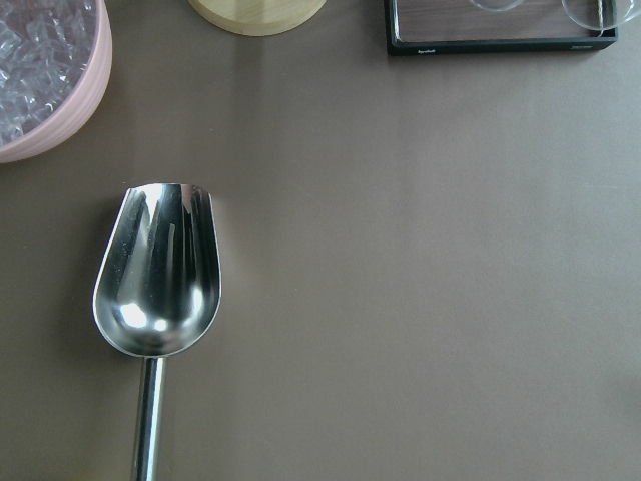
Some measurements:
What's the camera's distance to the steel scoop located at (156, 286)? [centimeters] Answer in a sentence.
The steel scoop located at (156, 286) appears at a camera distance of 38.0 cm.
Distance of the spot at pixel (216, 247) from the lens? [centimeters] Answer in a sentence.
In this image, the depth of the spot at pixel (216, 247) is roughly 37.7 cm.
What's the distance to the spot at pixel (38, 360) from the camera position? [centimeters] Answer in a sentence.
Measured from the camera, the spot at pixel (38, 360) is 38.9 cm away.
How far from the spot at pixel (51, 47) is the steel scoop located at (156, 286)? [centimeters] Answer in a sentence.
In the real scene, the steel scoop located at (156, 286) and the spot at pixel (51, 47) are separated by 20.6 cm, point to point.
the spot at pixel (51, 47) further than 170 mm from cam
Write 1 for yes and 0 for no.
1
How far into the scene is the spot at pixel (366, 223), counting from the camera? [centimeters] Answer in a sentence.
The spot at pixel (366, 223) is at a depth of 41.5 cm.
